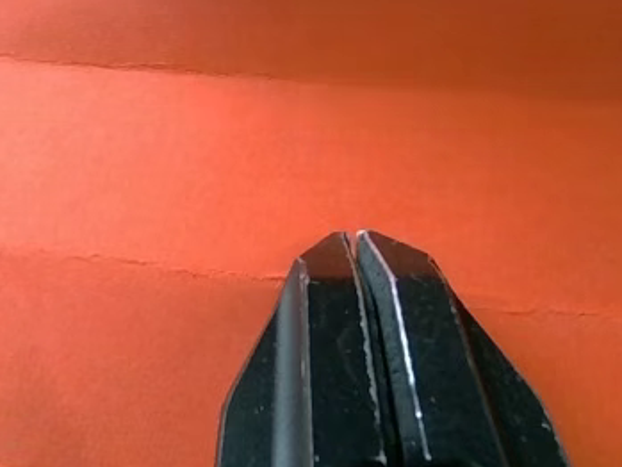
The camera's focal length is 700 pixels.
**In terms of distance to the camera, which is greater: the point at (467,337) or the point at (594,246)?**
the point at (594,246)

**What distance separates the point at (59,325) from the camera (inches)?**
3.9 inches

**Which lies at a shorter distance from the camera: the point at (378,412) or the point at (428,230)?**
the point at (378,412)

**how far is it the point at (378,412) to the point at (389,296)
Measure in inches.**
0.5 inches

